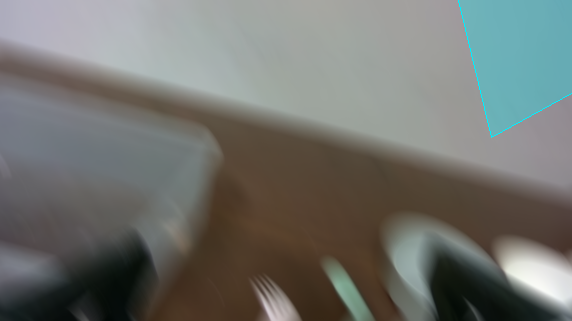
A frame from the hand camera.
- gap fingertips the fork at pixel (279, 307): 0.19 meters
